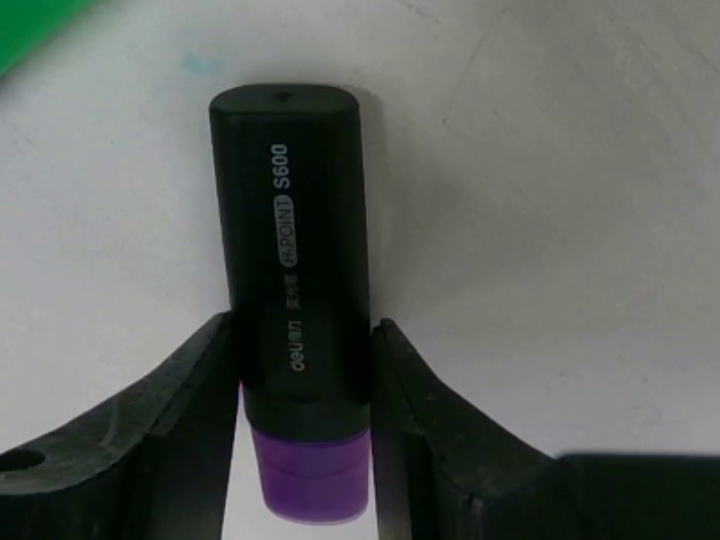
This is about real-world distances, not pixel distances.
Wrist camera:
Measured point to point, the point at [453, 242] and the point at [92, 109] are 7.0 cm apart.
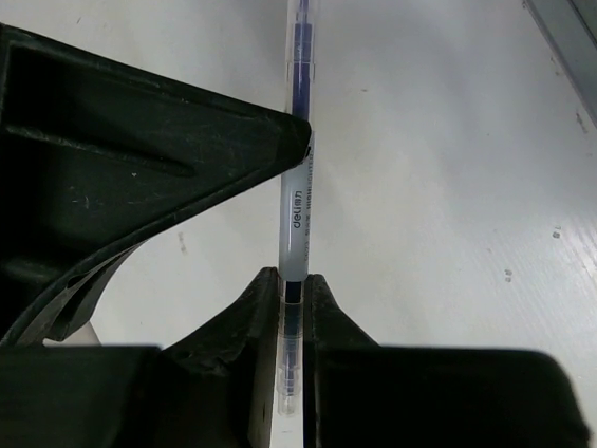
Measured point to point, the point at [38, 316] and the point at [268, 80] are 27.9 cm apart.
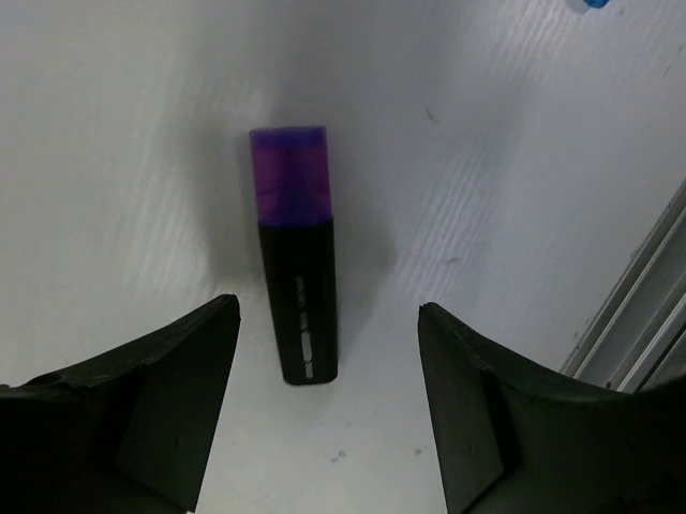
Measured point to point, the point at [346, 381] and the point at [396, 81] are 12.8 cm apart.
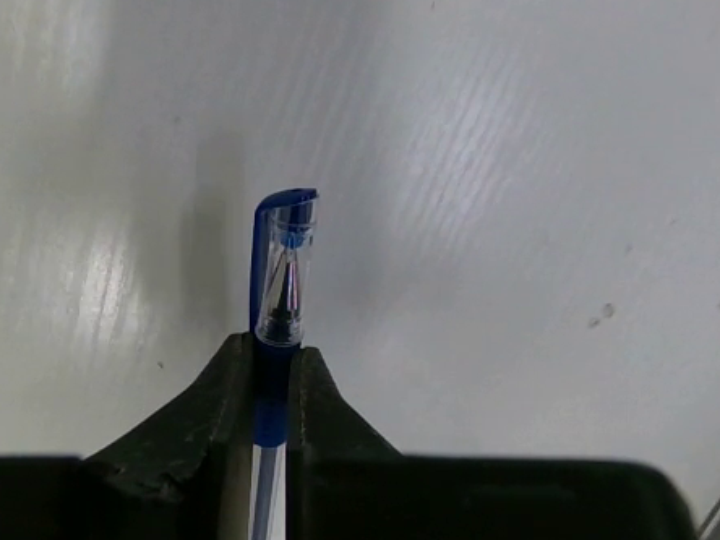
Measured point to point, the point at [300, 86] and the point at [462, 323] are 7.9 cm apart.
